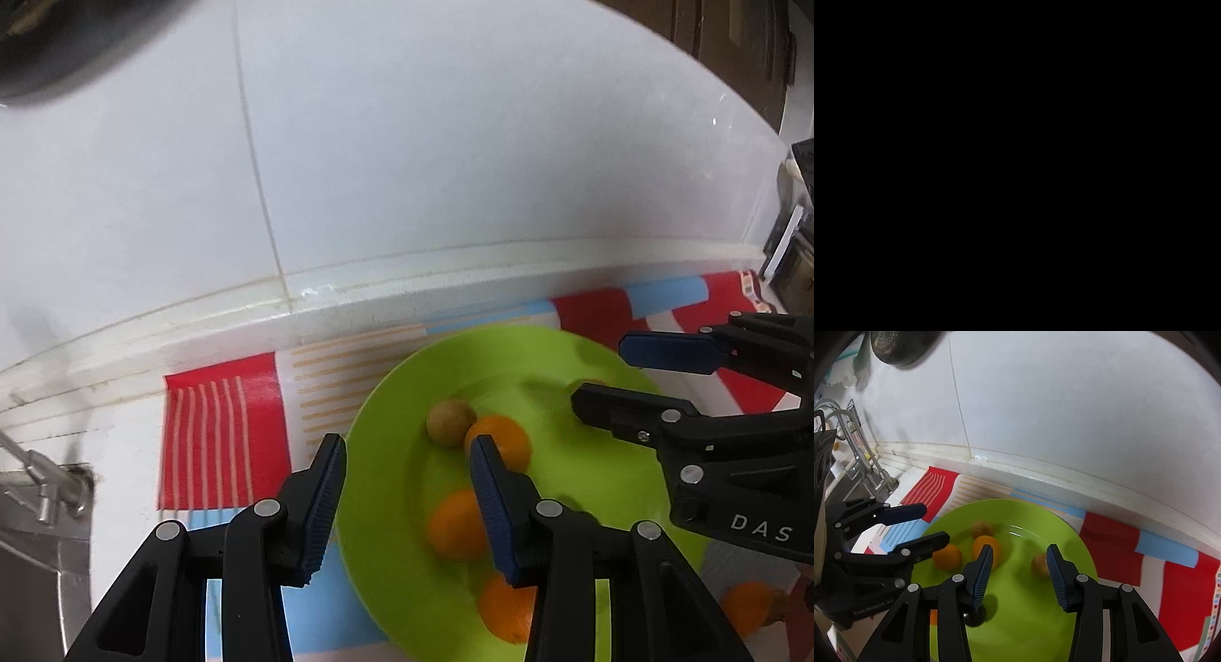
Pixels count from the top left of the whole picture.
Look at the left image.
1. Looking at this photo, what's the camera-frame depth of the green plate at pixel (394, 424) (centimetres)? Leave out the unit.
18.0
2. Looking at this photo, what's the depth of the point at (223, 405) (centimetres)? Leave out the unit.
19.4
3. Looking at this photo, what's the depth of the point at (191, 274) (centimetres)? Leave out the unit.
18.0
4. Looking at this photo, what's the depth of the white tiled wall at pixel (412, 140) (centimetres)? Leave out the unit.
16.6
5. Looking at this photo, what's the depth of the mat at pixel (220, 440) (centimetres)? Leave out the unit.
17.9
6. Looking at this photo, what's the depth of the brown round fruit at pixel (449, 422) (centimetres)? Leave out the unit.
17.1
